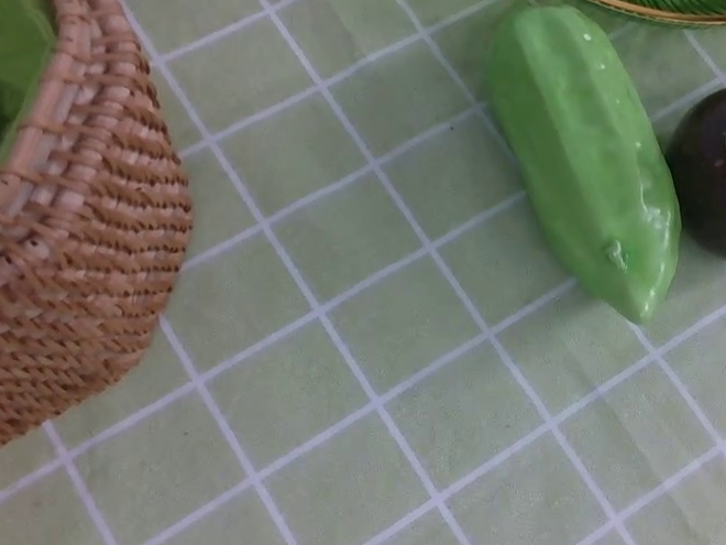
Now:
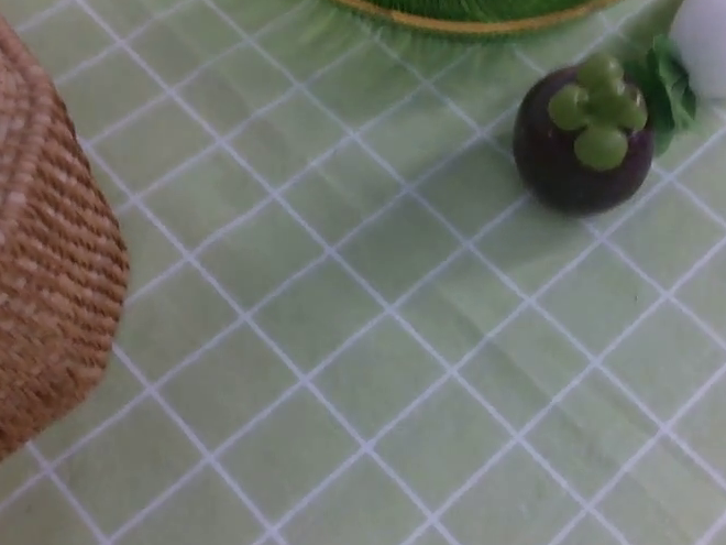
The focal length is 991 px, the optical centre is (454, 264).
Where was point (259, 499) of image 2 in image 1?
[304, 539]
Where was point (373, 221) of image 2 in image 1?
[484, 220]
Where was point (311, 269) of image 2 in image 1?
[404, 266]
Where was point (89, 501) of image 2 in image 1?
[107, 512]
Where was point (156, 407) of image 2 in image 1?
[201, 405]
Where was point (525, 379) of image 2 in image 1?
[632, 453]
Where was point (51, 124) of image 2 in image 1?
[128, 99]
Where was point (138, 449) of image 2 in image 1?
[171, 458]
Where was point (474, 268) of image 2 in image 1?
[596, 301]
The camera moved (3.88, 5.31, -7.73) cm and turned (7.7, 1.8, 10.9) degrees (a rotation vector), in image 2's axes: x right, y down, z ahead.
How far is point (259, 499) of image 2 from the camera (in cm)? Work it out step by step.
In image 1: (304, 539)
Lens distortion: small
With the camera's turn undone = (304, 539) rotated by (-7.7, -1.8, -10.9) degrees = (335, 718)
Parallax in y = 718 - 499 = 219 px
Pixels from centre = 718 - 264 = 454 px
Depth = (focal length × move down - pixels from centre × move ahead) / parallax = (991 × 5.31 - 454 × (-7.73)) / 219 = (5262.21 - (-3509.42)) / 219 = 8771.63 / 219 = 40.1 cm
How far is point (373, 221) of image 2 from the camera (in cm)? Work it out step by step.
In image 1: (484, 220)
Lens distortion: small
With the camera's turn undone = (484, 220) rotated by (-7.7, -1.8, -10.9) degrees = (457, 351)
Parallax in y = 351 - 221 = 130 px
Pixels from centre = 351 - 264 = 87 px
Depth = (focal length × move down - pixels from centre × move ahead) / parallax = (991 × 5.31 - 87 × (-7.73)) / 130 = (5262.21 - (-672.51)) / 130 = 5934.72 / 130 = 45.7 cm
